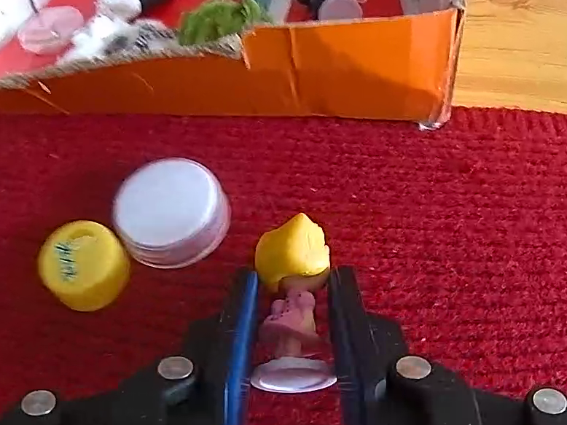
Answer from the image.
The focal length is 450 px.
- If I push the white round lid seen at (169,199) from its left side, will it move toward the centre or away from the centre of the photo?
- Toward the centre.
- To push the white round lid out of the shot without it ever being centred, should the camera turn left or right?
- Right.
